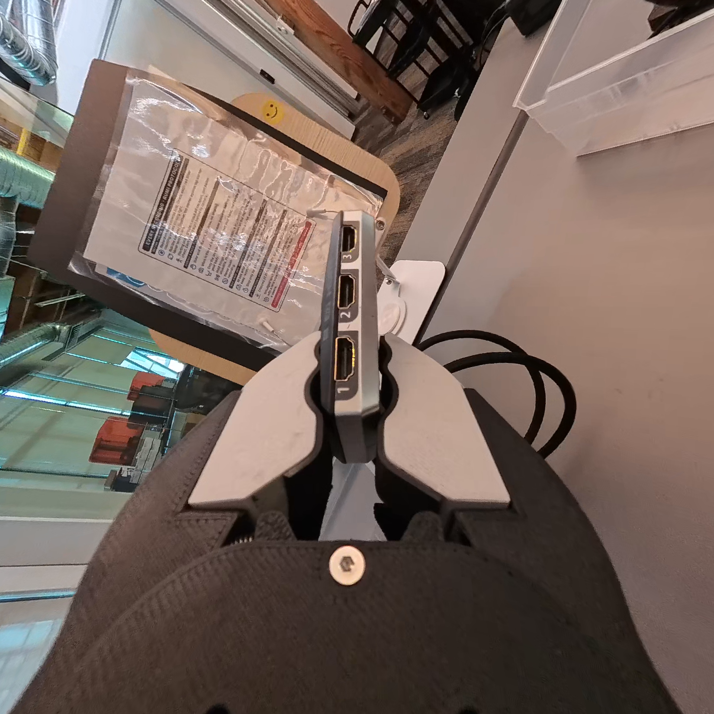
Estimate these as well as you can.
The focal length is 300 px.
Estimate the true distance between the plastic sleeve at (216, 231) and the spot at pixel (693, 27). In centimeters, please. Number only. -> 42.9
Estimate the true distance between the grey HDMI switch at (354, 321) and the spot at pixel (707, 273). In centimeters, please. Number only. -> 28.9
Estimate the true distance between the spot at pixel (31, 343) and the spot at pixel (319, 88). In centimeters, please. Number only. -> 504.3
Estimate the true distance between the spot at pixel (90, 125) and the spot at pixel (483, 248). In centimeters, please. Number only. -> 54.7
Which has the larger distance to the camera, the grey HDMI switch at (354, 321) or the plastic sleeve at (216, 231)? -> plastic sleeve
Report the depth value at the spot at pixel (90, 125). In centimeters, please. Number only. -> 39.4
